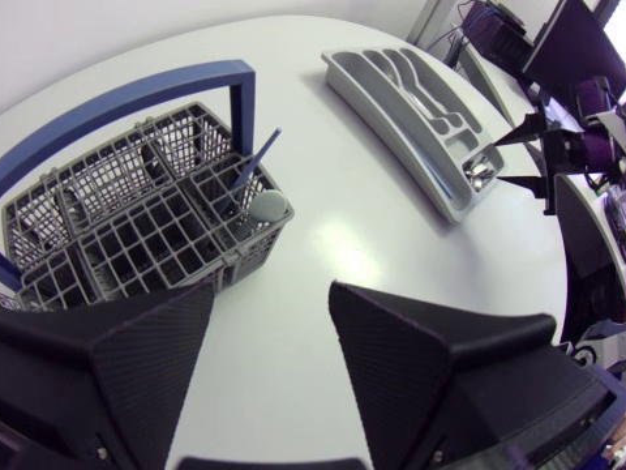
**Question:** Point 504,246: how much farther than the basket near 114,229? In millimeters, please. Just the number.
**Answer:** 293

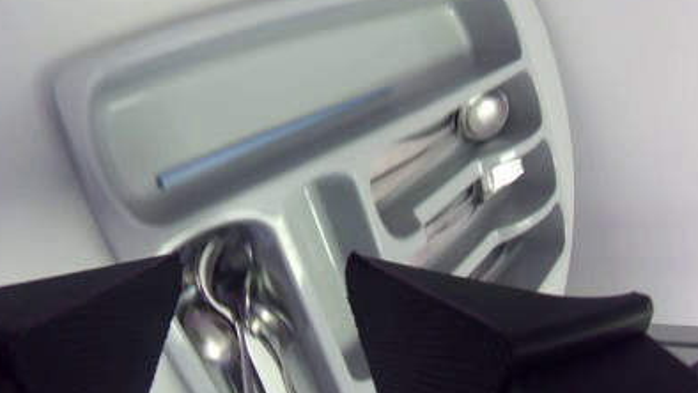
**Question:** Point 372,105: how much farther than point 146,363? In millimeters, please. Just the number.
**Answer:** 187

